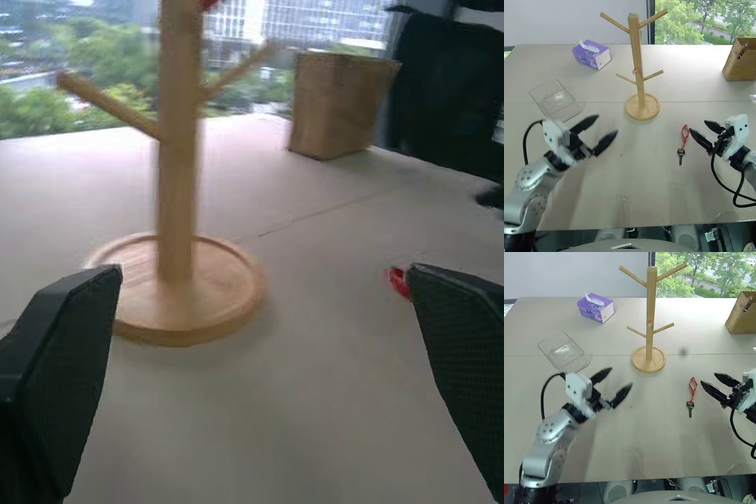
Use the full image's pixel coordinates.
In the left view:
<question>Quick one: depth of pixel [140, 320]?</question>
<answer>about 23.0 centimeters</answer>
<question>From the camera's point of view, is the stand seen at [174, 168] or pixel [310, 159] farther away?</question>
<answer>pixel [310, 159]</answer>
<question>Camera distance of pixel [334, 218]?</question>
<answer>about 42.4 centimeters</answer>
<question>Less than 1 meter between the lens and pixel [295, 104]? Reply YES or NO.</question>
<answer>YES</answer>
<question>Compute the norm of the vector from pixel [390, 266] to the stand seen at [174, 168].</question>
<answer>about 19.8 centimeters</answer>
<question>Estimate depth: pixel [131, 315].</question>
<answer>about 23.4 centimeters</answer>
